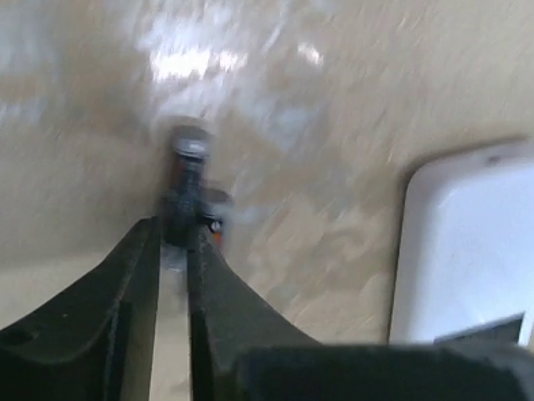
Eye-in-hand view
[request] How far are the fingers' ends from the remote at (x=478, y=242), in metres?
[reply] around 0.099 m
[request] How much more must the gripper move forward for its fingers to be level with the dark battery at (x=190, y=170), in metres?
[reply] around 0.010 m
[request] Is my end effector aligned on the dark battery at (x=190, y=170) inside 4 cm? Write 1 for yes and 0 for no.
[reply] 1
